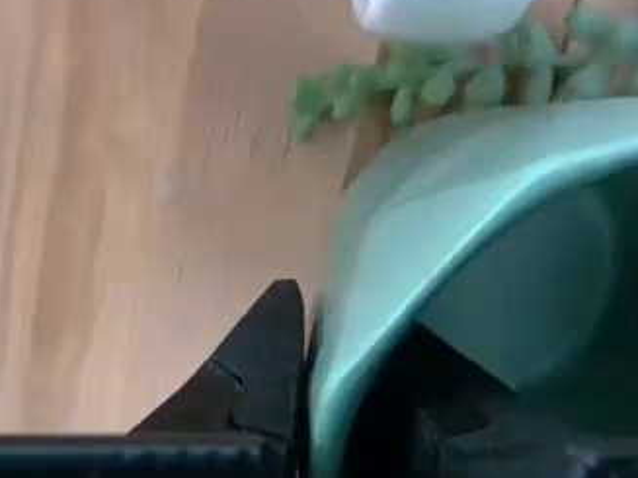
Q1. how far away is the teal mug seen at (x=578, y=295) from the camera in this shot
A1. 15.4 centimeters

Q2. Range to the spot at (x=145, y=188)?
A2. 15.4 centimeters

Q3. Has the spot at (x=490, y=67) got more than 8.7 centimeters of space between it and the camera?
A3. yes

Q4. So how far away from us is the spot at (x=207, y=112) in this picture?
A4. 15.1 centimeters

